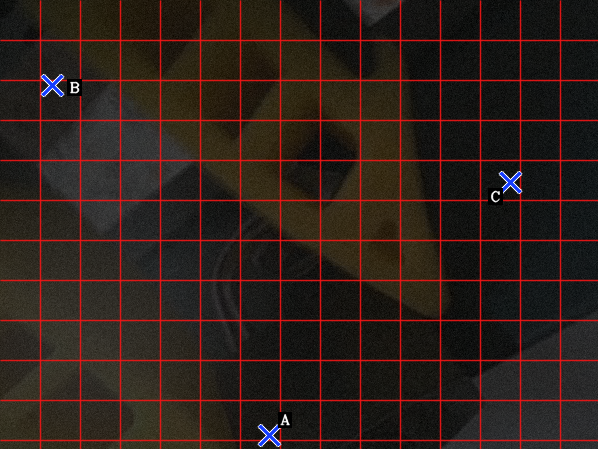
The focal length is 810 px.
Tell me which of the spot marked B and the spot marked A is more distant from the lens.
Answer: the spot marked B
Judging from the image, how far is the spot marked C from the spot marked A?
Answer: 5.0 centimeters
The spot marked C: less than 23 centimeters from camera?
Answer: yep
